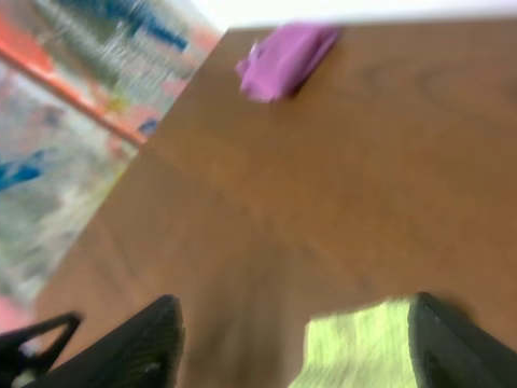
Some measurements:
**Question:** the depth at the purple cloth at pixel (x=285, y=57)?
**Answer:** Roughly 55.3 cm

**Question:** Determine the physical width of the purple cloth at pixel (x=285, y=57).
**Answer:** Roughly 16.3 cm

